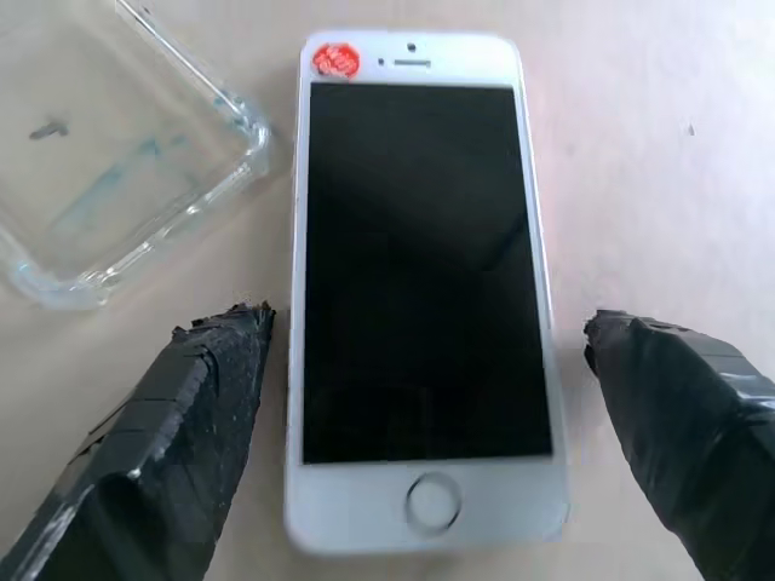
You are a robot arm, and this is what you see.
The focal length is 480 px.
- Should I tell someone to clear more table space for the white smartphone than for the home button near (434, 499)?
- Yes.
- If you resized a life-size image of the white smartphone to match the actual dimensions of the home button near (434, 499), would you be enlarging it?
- No.
